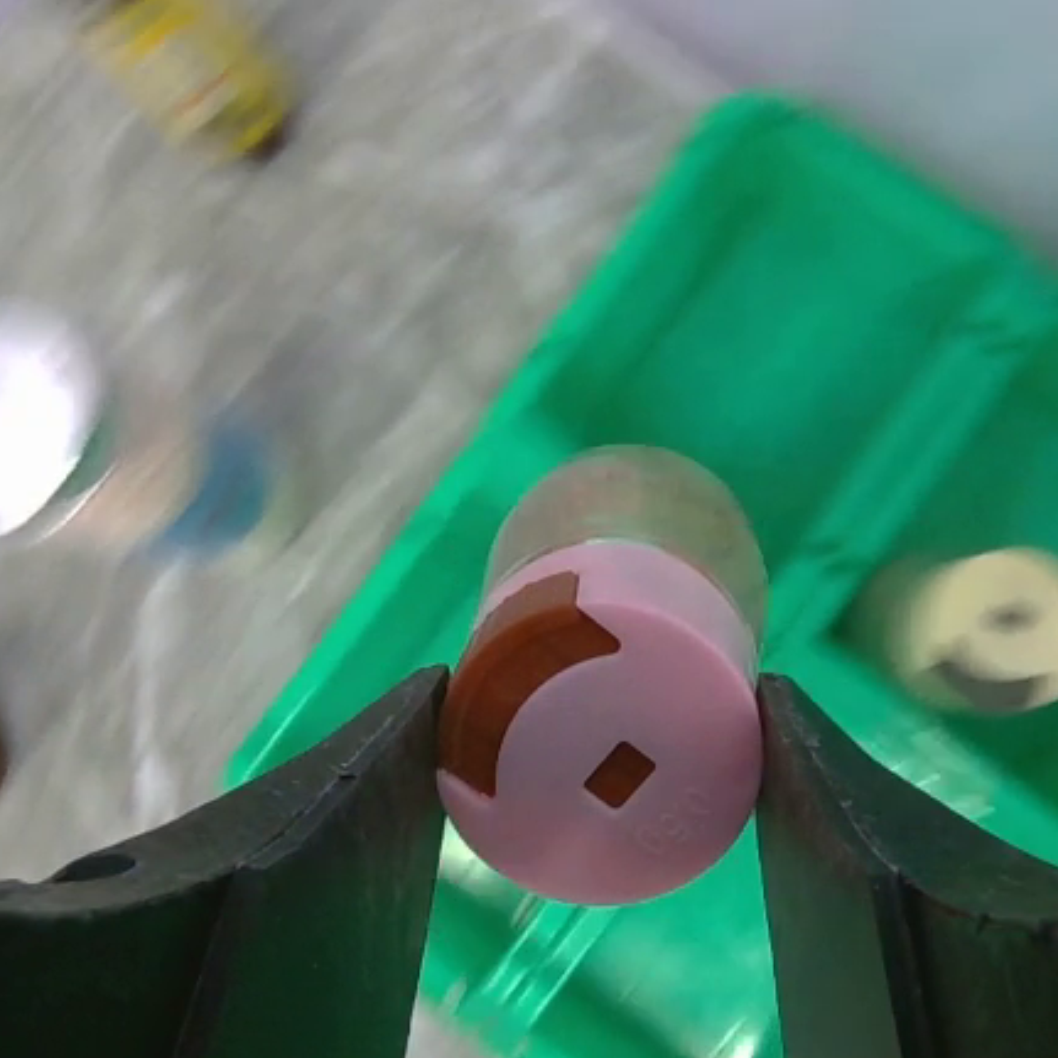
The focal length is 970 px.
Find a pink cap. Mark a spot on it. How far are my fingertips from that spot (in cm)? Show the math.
Where the fingertips would meet: at (600, 699), depth ~ 14.9 cm
Pink cap: at (612, 786), depth ~ 13.2 cm
Forward = object depth - fingertip depth = 13.2 - 14.9 = -1.7 cm
Right of the fingertips ~ 0.2 cm
Down from the fingertips ~ 1.0 cm
Distance = sqrt(forward**2 + right**2 + down**2) = sqrt((-1.7)**2 + 0.2**2 + 1.0**2) = 2.0 cm
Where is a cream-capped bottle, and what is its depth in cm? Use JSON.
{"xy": [985, 627], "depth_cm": 27.4}
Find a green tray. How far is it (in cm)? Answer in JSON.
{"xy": [813, 266], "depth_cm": 39.2}
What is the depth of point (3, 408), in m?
0.26
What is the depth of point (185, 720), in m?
0.40
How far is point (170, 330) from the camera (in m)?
0.41
